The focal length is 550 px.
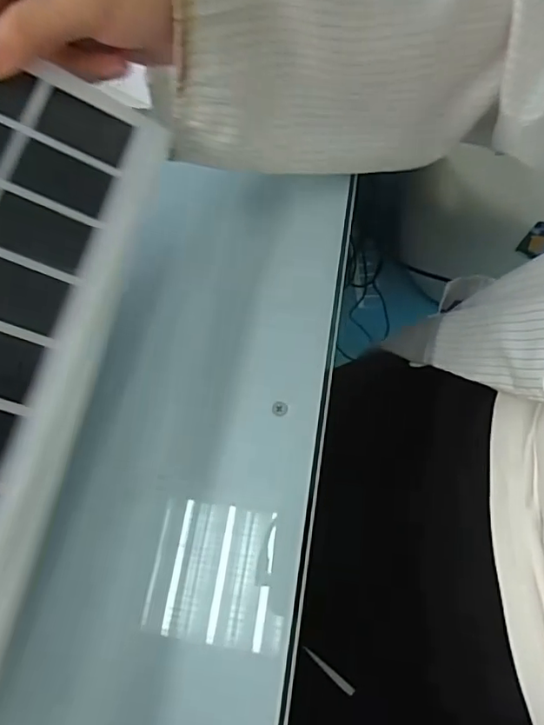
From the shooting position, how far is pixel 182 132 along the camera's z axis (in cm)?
27.9

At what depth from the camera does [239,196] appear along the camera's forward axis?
0.323 meters

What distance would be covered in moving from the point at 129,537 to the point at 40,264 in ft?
0.511

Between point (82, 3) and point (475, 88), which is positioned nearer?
point (82, 3)

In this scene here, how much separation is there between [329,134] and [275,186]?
4.5 cm

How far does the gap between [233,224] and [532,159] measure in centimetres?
18.9

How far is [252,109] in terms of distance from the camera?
271mm

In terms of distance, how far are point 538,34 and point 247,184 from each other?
17.8 centimetres

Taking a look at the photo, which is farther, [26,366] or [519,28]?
[519,28]

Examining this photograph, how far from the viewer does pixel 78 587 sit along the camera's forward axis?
27.5 cm

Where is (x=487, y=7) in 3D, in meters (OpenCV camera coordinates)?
(0.112, -0.185, 0.276)

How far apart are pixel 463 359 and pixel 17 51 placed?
298 millimetres

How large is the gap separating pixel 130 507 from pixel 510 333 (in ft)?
0.779

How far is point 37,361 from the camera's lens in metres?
0.220

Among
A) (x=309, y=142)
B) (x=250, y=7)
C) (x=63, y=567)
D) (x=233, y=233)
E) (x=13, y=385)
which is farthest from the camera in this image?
(x=233, y=233)

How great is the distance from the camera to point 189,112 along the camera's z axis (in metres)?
0.269

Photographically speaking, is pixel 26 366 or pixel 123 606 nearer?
pixel 26 366

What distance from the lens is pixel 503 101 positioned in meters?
0.302

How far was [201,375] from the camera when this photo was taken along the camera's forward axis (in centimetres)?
33.9

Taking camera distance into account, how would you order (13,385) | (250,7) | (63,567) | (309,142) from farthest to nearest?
1. (309,142)
2. (63,567)
3. (250,7)
4. (13,385)

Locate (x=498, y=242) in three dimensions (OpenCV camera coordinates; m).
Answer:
(0.337, -0.180, 0.805)

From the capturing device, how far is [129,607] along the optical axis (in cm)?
28.8

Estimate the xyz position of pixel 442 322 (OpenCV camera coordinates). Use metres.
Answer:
(0.129, -0.031, 0.411)
